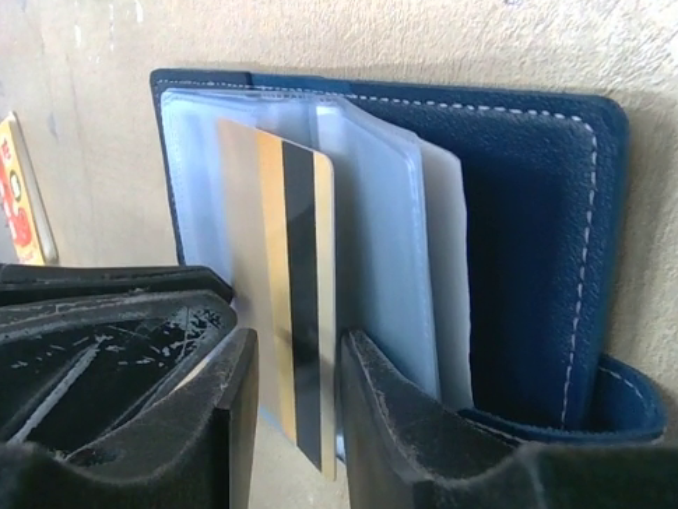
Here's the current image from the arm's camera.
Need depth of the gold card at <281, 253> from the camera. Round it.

6 inches

